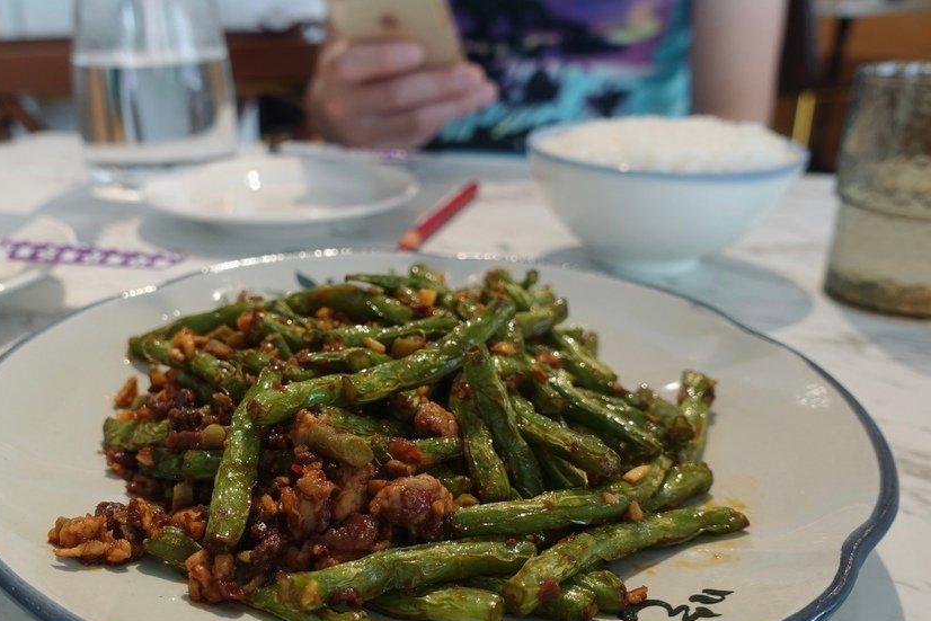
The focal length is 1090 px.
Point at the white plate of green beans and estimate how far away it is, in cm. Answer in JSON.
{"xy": [498, 459], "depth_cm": 29.7}
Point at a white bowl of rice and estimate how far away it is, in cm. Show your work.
Pixel: (661, 185)
Edges: (543, 189), (804, 166)
Apparent span = sqrt((804 - 543)^2 + (189 - 166)^2) = 262 px
Actual span ≈ 11.3 cm
Distance = focal length * actual span / apparent span = 1090 * 11.3 / 262 = 47.0 cm
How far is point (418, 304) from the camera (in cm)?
35.8
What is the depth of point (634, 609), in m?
0.25
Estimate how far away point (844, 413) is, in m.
0.30
